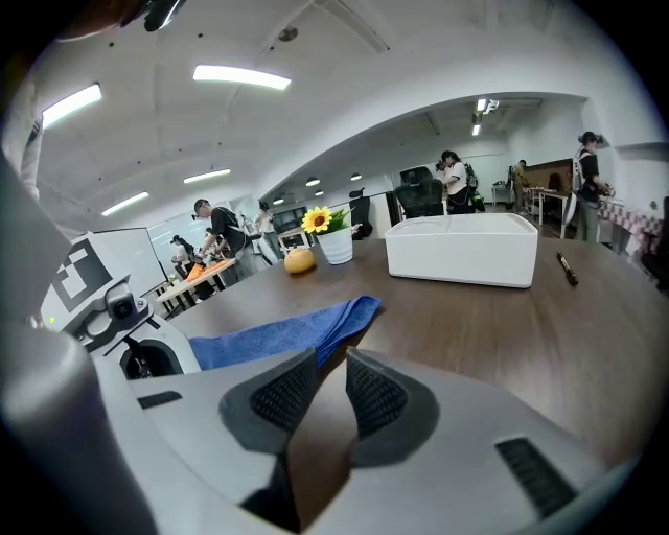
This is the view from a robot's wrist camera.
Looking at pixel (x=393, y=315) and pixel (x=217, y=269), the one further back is pixel (x=217, y=269).
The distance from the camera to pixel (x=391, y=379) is 64 mm.
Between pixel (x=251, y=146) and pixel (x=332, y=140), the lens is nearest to pixel (x=332, y=140).
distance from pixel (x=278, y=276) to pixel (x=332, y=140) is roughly 3159 mm
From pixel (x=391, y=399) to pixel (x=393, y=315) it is 156 mm.
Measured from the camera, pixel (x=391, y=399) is 63 mm away.
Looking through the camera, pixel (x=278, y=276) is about 525 mm away.
